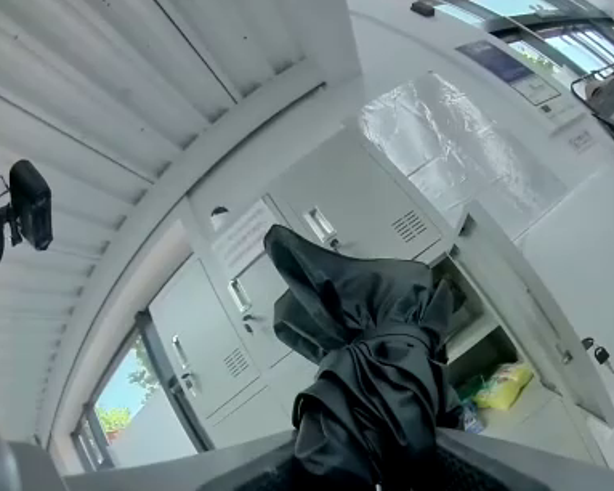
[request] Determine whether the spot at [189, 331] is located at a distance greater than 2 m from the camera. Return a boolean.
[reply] false
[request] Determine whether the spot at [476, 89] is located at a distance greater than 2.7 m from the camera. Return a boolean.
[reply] false
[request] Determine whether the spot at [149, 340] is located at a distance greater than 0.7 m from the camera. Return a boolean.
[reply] true
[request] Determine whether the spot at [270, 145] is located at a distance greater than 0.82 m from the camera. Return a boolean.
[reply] true
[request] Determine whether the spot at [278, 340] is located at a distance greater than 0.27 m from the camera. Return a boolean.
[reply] true
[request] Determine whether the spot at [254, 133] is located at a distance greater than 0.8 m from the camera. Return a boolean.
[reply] true
